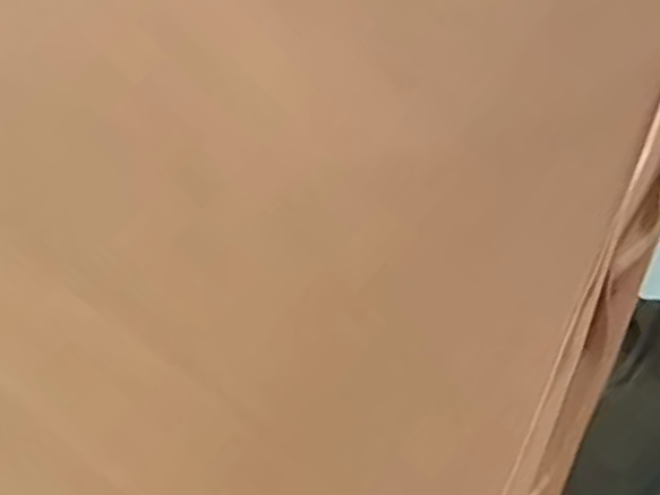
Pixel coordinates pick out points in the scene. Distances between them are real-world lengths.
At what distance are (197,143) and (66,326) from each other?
4.04 inches

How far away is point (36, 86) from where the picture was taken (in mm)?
421

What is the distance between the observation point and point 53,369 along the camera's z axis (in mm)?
370

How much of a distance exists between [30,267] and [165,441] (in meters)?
0.10

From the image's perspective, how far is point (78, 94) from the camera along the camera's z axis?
0.42 metres

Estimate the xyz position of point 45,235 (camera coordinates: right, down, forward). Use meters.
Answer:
(-0.130, -0.007, 0.387)

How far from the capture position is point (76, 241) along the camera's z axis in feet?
1.27

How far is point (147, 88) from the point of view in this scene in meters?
0.41

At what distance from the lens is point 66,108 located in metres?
0.41

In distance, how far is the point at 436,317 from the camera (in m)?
0.38

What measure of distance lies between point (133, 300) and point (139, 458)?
0.222 ft

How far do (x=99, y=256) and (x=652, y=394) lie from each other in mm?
344

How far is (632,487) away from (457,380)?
0.20m

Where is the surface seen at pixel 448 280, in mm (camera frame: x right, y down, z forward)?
(57, 15, 382)

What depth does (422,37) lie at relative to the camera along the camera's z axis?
0.40 m

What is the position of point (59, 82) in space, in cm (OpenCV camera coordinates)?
(-13.8, -8.6, 42.1)

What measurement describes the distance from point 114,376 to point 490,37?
9.39 inches

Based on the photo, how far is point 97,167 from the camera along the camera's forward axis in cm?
40.1
